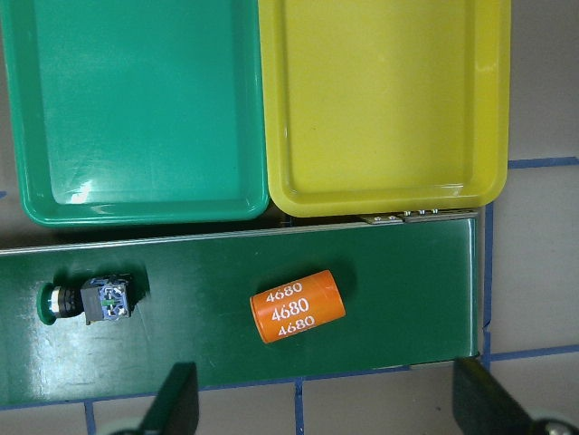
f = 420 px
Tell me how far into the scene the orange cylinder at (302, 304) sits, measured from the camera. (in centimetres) 39.1 cm
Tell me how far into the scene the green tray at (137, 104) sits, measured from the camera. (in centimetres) 44.0 cm
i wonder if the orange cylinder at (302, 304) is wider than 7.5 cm No
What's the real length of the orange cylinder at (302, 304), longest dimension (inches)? 3.2 in
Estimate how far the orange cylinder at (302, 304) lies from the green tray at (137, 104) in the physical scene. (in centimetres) 26.6 cm
